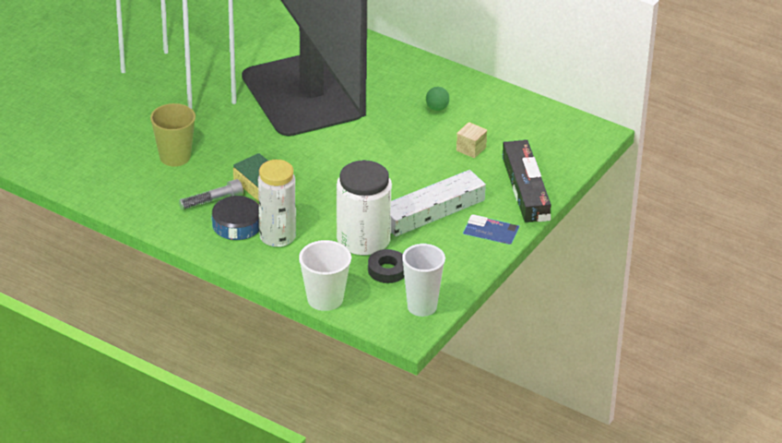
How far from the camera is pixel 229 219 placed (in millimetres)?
3857

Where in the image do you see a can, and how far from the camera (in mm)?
(236, 218), 3860 mm

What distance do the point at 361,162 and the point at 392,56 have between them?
1.730 feet

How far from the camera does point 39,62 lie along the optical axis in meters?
4.257

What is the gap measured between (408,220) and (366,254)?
101 millimetres

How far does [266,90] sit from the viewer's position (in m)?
4.183

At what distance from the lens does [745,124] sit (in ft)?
17.613

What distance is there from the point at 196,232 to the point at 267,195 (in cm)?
17.2

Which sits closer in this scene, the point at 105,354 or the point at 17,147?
the point at 105,354

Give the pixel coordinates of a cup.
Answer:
(173, 133)

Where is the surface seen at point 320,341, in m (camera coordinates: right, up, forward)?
(-0.146, -0.248, 4.765)

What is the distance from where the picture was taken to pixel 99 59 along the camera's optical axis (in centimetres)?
426.7

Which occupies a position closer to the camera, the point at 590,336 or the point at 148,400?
the point at 148,400

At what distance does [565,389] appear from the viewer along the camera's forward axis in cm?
459.9

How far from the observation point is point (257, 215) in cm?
386.7

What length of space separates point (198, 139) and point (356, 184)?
43.5 centimetres

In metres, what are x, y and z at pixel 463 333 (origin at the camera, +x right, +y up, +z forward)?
(0.148, -0.228, 4.680)

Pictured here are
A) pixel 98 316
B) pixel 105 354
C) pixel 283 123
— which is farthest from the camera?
pixel 98 316

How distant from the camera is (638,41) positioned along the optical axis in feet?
13.156
